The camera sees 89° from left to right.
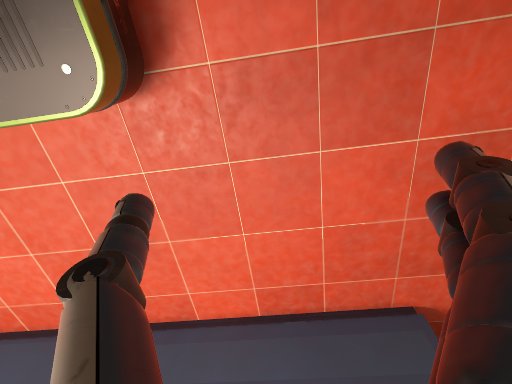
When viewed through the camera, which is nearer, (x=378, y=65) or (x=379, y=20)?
(x=379, y=20)

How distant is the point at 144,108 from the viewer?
87.2 centimetres

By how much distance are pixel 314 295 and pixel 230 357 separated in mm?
478

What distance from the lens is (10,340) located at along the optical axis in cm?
142.8

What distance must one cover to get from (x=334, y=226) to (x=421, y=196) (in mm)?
342

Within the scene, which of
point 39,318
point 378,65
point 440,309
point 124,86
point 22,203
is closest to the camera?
point 124,86

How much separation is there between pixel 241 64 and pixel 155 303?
1197 millimetres

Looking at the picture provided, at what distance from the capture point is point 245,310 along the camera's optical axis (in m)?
1.341

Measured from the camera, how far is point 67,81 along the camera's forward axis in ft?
1.957

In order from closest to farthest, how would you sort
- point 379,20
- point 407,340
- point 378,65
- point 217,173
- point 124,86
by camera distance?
1. point 124,86
2. point 379,20
3. point 378,65
4. point 217,173
5. point 407,340

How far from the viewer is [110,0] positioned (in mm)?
627

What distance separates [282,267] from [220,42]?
3.017 ft

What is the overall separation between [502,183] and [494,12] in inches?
39.39

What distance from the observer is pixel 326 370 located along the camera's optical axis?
1080 mm

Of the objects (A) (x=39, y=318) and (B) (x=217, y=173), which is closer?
(B) (x=217, y=173)

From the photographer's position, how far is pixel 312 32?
2.475 ft

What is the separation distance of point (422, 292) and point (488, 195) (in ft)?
4.776

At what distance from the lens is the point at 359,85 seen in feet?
2.683

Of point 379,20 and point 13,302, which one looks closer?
point 379,20

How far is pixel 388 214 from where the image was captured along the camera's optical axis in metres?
1.040

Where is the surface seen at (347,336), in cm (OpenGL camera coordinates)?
(41.7, -65.9, -119.1)

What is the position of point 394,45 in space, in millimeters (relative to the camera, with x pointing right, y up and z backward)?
(405, 428, -764)

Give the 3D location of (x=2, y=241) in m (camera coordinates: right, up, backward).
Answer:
(-1.135, -0.222, -1.170)
